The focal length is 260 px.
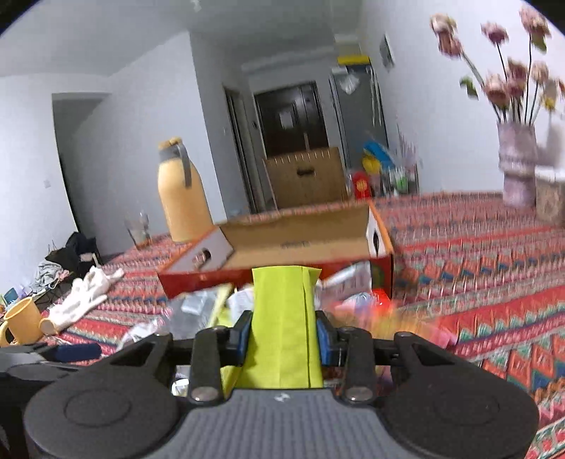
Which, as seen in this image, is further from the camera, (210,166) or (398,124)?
(210,166)

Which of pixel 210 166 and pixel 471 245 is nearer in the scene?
pixel 471 245

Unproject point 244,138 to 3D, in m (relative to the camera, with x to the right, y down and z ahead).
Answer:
(-0.626, -1.871, 3.916)

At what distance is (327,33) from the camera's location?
2.92m

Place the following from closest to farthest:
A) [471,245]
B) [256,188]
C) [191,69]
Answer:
[471,245] < [191,69] < [256,188]

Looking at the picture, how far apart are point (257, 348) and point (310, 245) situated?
1.402 feet

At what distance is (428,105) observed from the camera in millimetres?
1302

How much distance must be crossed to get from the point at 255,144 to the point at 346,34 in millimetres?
2466

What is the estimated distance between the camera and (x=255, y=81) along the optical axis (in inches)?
164.41

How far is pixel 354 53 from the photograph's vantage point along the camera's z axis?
9.377ft

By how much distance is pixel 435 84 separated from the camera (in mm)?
1089

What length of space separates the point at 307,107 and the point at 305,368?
5.08m

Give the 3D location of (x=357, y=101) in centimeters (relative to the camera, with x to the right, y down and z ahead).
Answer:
(87.6, -182.5, 265.2)

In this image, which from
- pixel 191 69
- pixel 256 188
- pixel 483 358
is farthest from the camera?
pixel 256 188

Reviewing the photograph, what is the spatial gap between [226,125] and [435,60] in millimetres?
2868

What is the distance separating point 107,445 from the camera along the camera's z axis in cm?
3.2

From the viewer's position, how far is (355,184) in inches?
78.09

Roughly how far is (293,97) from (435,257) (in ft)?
15.97

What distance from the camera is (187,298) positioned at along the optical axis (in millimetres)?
299

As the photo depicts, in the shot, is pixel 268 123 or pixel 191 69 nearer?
pixel 191 69

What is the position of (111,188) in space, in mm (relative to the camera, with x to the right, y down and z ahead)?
(-2445, -941, 3080)

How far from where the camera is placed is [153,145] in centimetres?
276.6

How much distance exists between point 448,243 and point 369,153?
254.3 cm
